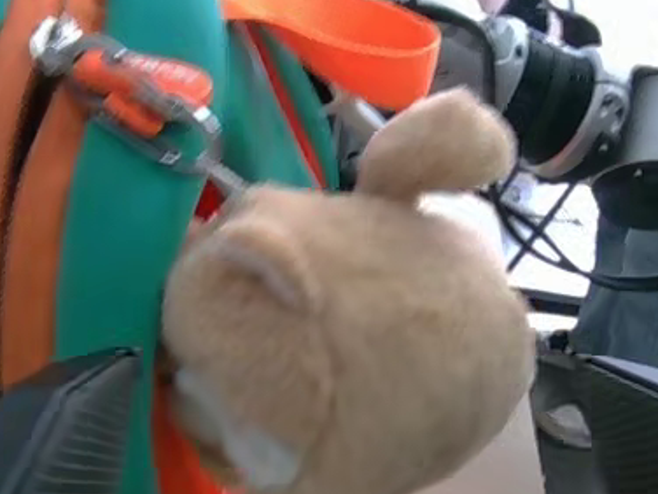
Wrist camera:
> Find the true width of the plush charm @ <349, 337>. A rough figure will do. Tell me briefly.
The breadth of the plush charm @ <349, 337> is about 7 centimeters.
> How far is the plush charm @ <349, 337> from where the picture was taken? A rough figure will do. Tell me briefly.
In camera coordinates, the plush charm @ <349, 337> has a depth of 12 centimeters.
